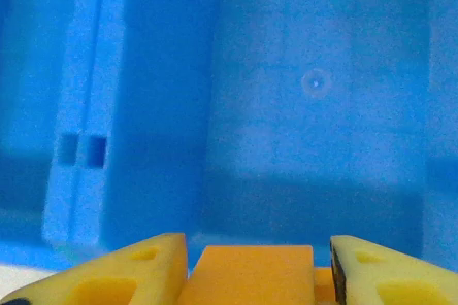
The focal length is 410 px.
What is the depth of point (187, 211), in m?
0.219
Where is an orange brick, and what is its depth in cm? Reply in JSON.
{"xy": [252, 294], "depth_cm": 7.5}
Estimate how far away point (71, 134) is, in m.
0.141
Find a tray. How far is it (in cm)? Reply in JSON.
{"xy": [318, 124], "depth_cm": 23.6}
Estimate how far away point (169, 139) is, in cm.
19.0
